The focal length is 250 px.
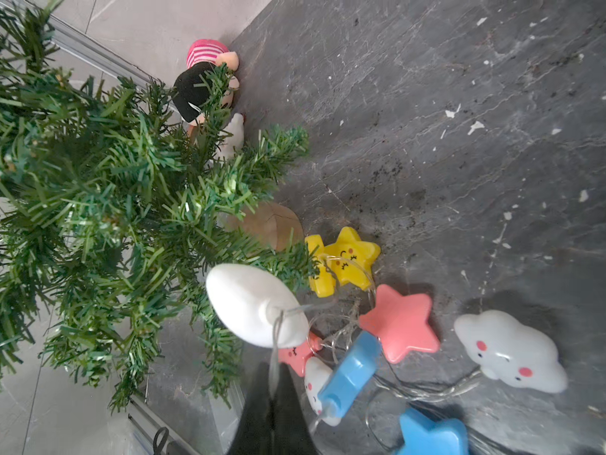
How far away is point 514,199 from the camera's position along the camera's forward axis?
20.0 cm

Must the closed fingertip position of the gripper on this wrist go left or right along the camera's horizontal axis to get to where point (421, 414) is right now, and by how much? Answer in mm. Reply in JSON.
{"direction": "right", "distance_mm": 100}

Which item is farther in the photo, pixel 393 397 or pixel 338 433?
pixel 338 433

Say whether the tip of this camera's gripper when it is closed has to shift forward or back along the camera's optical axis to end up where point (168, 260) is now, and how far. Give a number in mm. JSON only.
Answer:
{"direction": "forward", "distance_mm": 57}

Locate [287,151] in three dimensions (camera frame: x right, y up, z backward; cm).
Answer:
(-1.2, 5.0, -18.0)

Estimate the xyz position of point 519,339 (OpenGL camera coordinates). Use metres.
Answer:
(0.135, -0.066, -0.175)

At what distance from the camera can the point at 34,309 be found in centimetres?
14.9

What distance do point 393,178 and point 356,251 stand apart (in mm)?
75

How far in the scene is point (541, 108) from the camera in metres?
0.200

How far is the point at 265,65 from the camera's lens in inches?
16.85

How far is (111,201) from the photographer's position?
129mm

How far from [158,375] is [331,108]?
0.553m

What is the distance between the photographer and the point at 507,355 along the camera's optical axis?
17.6 centimetres

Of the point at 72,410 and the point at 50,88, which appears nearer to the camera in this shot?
the point at 50,88

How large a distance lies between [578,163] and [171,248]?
26.6 centimetres

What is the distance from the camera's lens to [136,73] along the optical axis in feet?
2.015

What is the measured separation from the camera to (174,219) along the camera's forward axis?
0.150 meters

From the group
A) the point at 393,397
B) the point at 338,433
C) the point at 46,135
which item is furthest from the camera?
the point at 338,433

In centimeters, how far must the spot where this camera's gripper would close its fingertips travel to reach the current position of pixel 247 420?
3.2

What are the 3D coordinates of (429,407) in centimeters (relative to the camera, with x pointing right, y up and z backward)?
(9.7, -13.1, -20.9)

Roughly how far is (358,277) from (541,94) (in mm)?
184

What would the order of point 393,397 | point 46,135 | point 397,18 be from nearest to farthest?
point 46,135, point 393,397, point 397,18

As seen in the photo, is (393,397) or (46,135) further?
(393,397)

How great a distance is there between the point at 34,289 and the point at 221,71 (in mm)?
213

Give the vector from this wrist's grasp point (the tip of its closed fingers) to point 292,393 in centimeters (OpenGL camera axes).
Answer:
(0.6, 0.6, 2.0)

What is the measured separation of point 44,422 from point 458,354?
0.691 meters

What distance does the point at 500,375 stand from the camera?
18.1 centimetres
